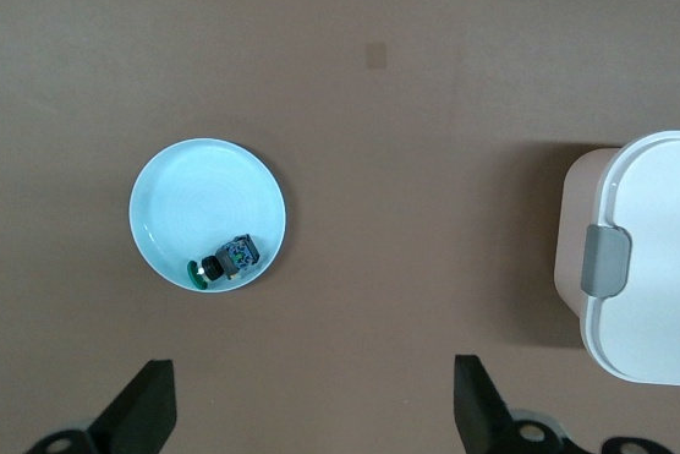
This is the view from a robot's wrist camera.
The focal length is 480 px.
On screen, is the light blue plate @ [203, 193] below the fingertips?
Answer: No
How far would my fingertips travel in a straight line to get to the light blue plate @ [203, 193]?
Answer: Approximately 17.3 in
